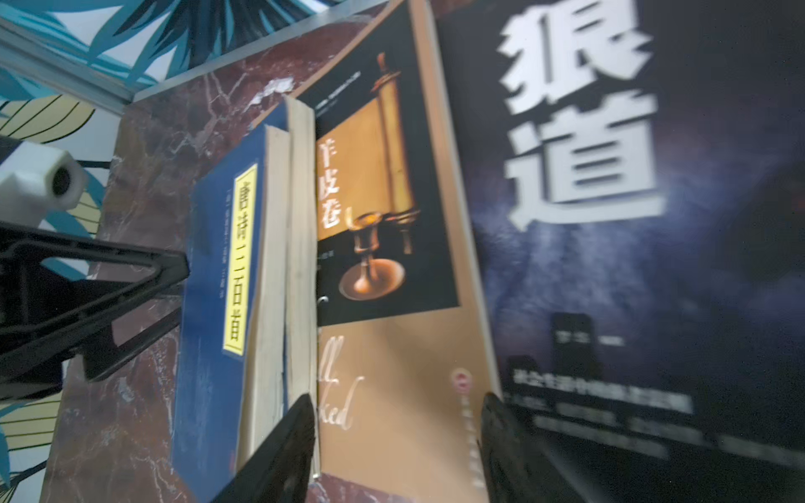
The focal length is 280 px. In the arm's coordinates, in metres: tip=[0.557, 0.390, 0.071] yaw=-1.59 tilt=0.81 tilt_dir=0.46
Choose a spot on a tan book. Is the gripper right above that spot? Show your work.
Tan book: pixel (392, 382)
Spot straight below the gripper: (414, 397)
Gap right in the picture ≈ -0.011 m
Gap up in the picture ≈ 0.003 m
Picture right, in the arm's axes = (cos(yaw), sin(yaw)) = (cos(-1.59), sin(-1.59)) = (-0.019, -1.000)
Picture up, in the arm's axes = (-sin(yaw), cos(yaw)) = (1.000, -0.019)
Move = gap right · picture right + gap up · picture up = -0.011 · (-0.019, -1.000) + 0.003 · (1.000, -0.019) = (0.003, 0.011) m
Goal = tip + move = (0.557, 0.390) + (0.003, 0.011) = (0.560, 0.401) m
Length of the move = √(0.003² + 0.011²) = 0.011 m
Lined up (within 0.02 m)? 0.011 < 0.02, so yes
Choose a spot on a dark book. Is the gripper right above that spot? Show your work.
Dark book: pixel (610, 217)
Spot straight below the gripper: (414, 397)
Gap right in the picture ≈ 0.072 m
Gap up in the picture ≈ 0.059 m
Picture right, in the arm's axes = (cos(yaw), sin(yaw)) = (cos(-1.59), sin(-1.59)) = (-0.019, -1.000)
Picture up, in the arm's axes = (-sin(yaw), cos(yaw)) = (1.000, -0.019)
Move = gap right · picture right + gap up · picture up = 0.072 · (-0.019, -1.000) + 0.059 · (1.000, -0.019) = (0.058, -0.073) m
Goal = tip + move = (0.557, 0.390) + (0.058, -0.073) = (0.615, 0.317) m
Length of the move = √(0.058² + (-0.073)²) = 0.093 m
Lined up (within 0.02 m)? 0.093 ≥ 0.02, so no
